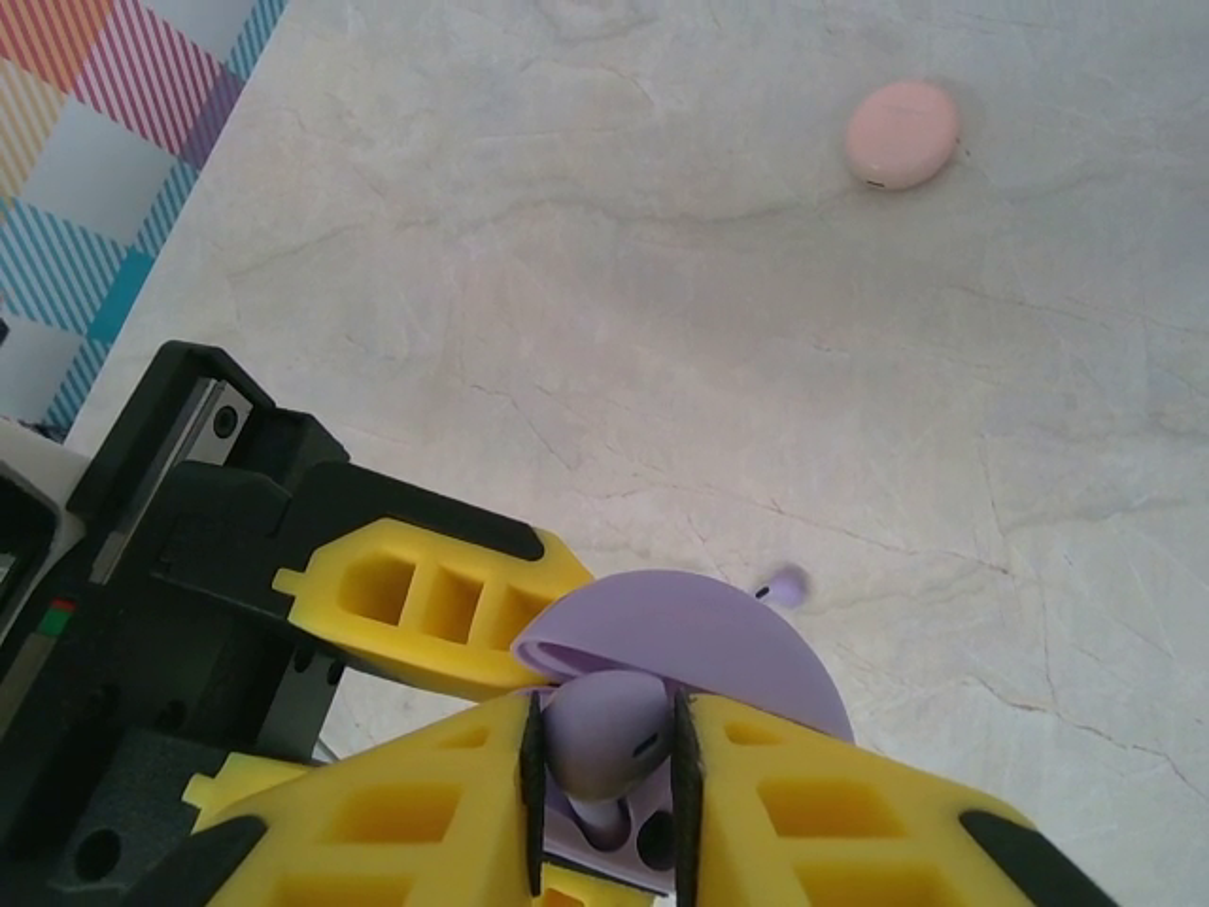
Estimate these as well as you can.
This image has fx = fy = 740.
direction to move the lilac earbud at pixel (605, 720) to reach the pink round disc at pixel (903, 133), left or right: right
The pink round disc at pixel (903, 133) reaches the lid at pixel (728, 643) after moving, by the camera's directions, 5 inches to the left, 7 inches down and 9 inches back.
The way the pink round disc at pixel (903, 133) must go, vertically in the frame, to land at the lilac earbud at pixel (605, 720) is down.
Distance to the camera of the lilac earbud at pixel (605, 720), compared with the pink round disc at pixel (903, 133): closer.
